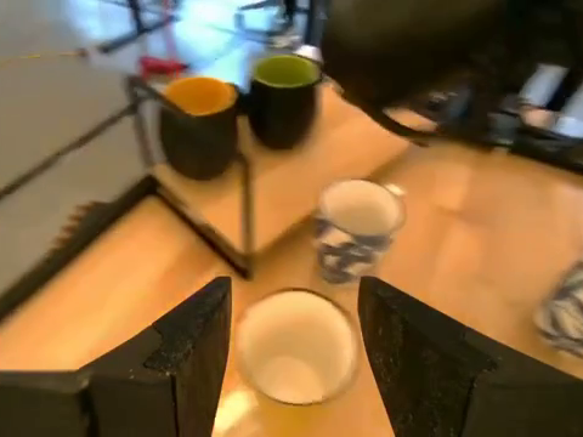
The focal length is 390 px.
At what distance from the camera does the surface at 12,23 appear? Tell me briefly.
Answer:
292.9 cm from the camera.
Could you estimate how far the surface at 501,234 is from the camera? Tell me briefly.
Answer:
Approximately 56.7 cm.
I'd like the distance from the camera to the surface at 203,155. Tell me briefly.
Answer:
Maybe 46.1 cm.
